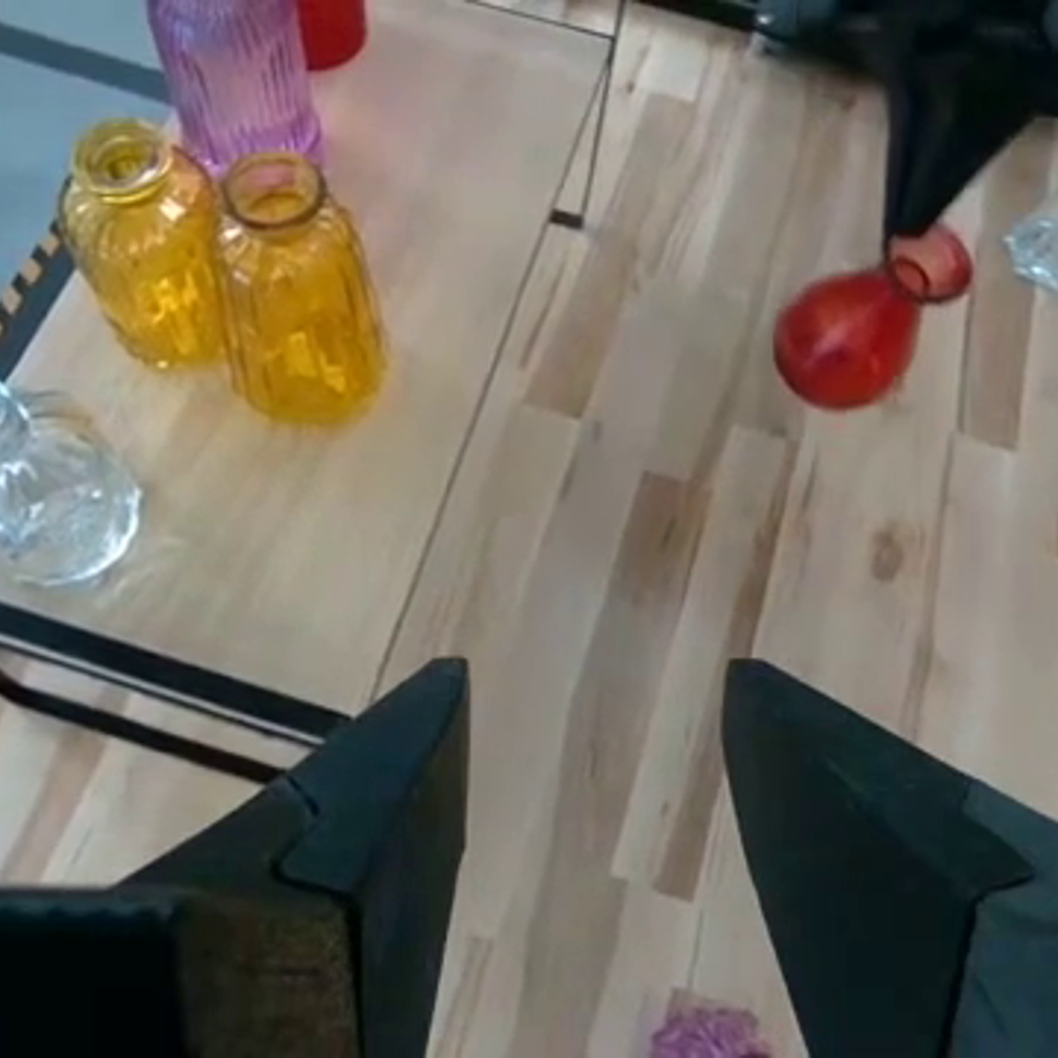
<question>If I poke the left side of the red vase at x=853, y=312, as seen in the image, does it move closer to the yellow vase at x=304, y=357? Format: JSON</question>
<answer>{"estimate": "no"}</answer>
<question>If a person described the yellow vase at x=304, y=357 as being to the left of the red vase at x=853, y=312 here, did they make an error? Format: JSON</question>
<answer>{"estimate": "no"}</answer>
